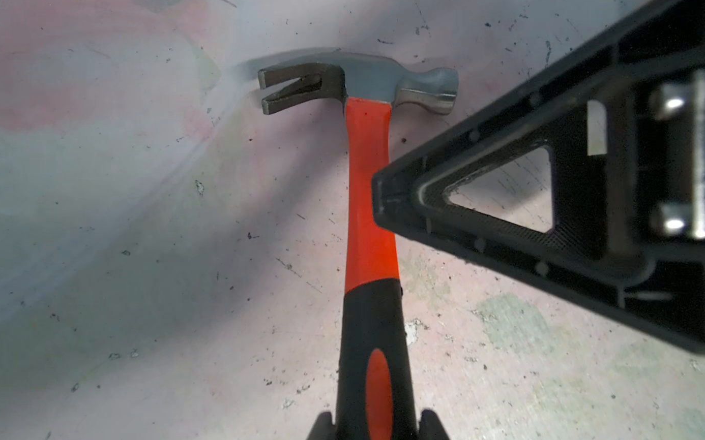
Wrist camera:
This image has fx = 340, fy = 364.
how far away is pixel [309, 274] from the camera in this shot
[cm] Leave out the unit. 18.7
how far away is pixel [666, 5] from the camera in this shot
[cm] Leave out the unit. 6.0
how far away is pixel [267, 266] from the camera in this shot
[cm] Leave out the unit. 18.6
how far away is pixel [446, 5] from the camera in this shot
[cm] Leave out the unit. 21.5
